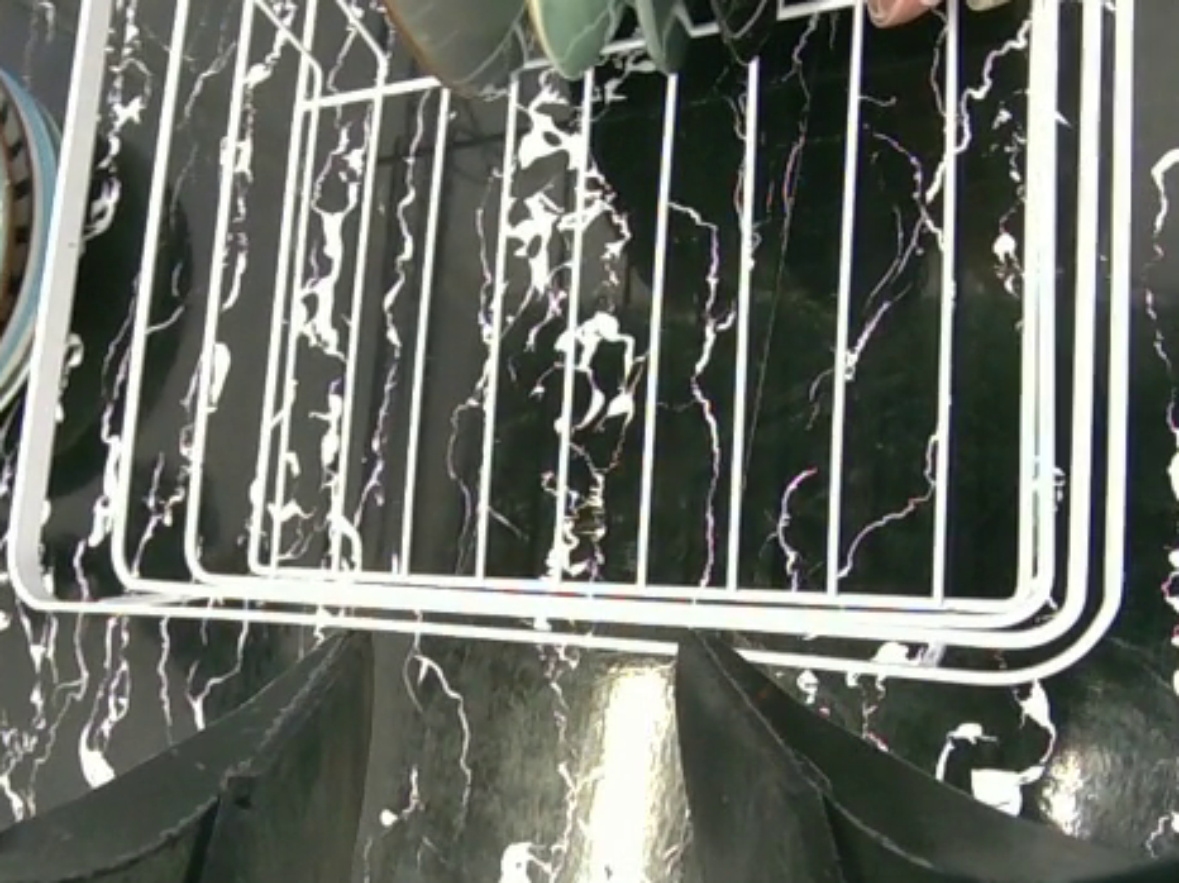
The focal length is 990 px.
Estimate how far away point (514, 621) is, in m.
0.361
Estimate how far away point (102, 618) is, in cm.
45.5
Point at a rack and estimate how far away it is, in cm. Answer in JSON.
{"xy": [555, 552], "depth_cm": 35.5}
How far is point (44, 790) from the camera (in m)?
0.458
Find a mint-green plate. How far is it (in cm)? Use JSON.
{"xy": [565, 8], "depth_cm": 26.3}
